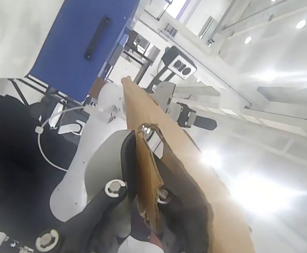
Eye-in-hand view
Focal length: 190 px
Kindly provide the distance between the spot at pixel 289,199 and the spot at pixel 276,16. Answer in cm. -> about 484.4 cm
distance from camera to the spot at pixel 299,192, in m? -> about 4.689 m
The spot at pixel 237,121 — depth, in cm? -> about 648.8 cm
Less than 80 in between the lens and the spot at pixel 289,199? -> no
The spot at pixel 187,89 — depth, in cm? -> about 792.4 cm
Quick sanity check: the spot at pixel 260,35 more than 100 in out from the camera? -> yes
